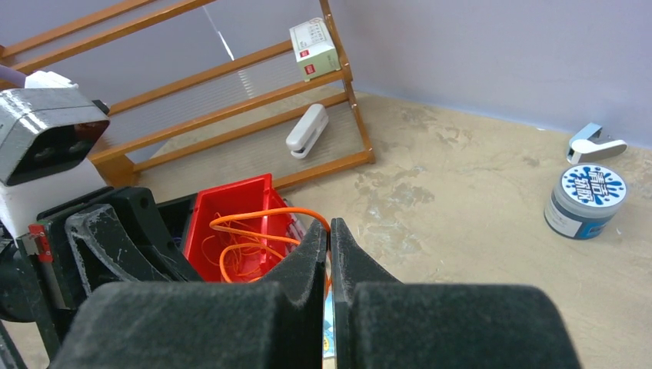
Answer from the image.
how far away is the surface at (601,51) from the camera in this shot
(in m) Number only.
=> 0.397
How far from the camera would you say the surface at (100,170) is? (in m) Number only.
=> 0.601
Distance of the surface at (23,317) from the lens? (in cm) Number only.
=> 18.4
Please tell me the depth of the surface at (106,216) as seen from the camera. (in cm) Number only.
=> 17.6
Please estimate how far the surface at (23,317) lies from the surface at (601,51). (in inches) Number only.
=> 23.2
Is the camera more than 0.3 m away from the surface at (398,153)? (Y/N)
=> Y
